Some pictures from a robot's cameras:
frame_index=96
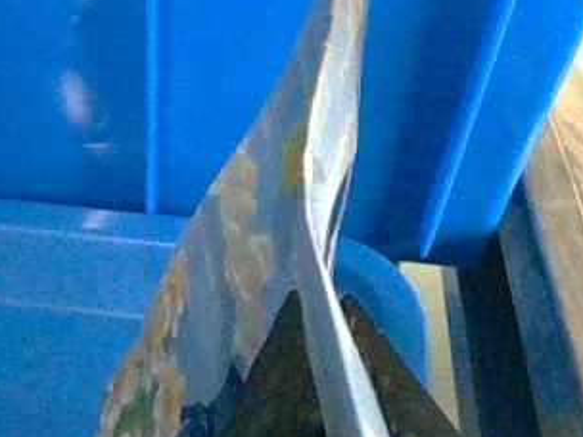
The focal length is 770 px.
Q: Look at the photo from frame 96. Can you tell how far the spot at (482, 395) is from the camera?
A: Somewhere near 10.9 inches.
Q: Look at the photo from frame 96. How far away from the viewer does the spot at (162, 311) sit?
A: Roughly 6.3 inches from the viewpoint.
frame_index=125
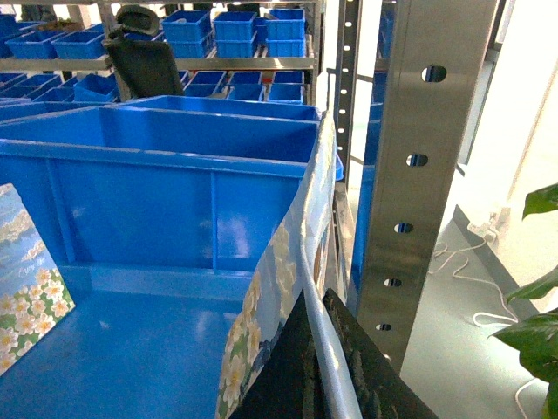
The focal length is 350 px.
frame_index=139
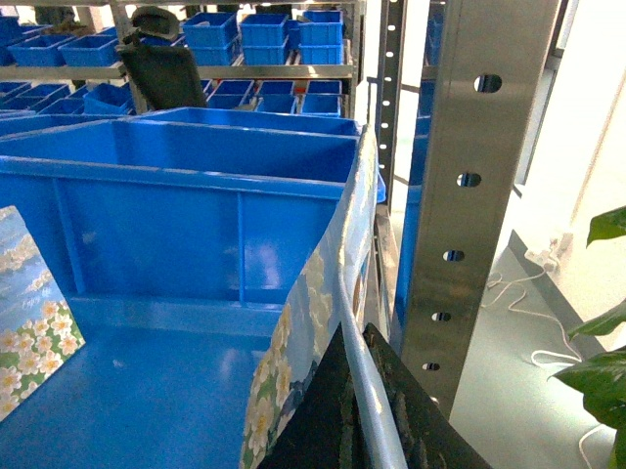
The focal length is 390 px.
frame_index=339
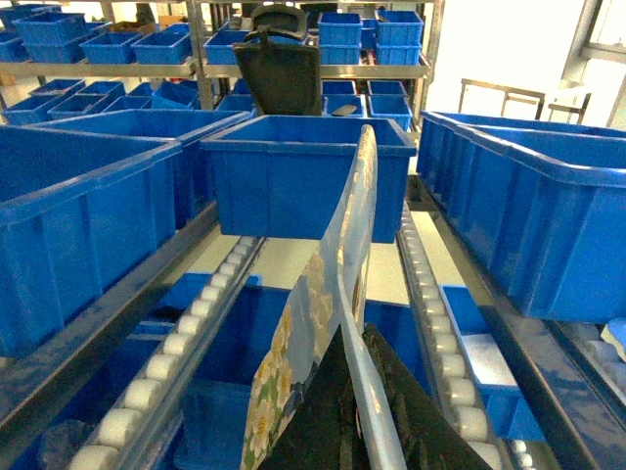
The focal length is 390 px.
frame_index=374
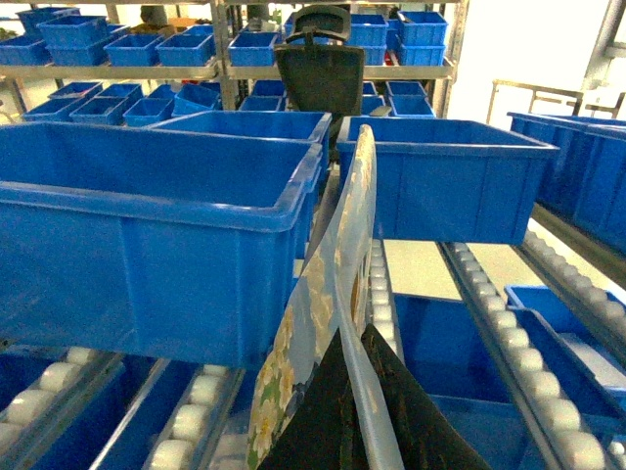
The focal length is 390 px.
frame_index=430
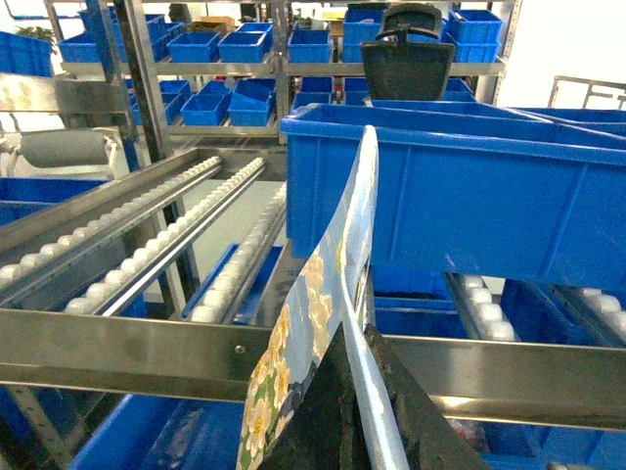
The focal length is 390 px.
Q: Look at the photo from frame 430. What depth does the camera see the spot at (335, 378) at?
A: Approximately 2.9 inches.
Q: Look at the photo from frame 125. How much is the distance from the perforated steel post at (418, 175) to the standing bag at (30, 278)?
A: About 15.2 inches apart.
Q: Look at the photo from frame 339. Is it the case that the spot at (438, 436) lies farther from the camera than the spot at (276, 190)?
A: no
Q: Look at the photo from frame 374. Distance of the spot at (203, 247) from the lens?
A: The depth is 12.7 inches.
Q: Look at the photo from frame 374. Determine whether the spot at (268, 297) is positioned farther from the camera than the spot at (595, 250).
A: no
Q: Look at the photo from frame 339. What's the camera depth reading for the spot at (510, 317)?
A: The depth is 17.8 inches.
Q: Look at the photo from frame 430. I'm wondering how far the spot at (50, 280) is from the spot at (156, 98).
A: I get 26.4 inches.
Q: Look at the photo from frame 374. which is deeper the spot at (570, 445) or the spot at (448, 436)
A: I think the spot at (570, 445).
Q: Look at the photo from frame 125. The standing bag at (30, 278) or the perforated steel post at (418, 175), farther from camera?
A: It would be the standing bag.
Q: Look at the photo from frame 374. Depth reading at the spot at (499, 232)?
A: Approximately 27.4 inches.
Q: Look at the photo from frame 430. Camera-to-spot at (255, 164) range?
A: 47.3 inches, roughly.
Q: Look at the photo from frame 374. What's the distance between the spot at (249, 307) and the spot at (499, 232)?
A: I'd say 20.5 inches.
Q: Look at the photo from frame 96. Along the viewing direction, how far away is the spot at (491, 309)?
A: Roughly 11.4 inches.
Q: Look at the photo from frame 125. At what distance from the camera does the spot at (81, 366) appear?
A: It's 13.3 inches away.
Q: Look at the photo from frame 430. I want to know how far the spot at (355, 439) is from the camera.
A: The depth is 2.6 inches.
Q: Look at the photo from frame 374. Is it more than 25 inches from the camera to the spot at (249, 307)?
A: no
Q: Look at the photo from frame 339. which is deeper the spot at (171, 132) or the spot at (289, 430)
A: The spot at (171, 132), it's more distant.
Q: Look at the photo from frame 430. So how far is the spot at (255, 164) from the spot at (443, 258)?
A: About 33.0 inches.
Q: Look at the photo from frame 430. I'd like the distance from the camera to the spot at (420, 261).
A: It's 19.5 inches away.
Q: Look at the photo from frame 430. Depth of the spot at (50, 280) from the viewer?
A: Looks like 23.3 inches.
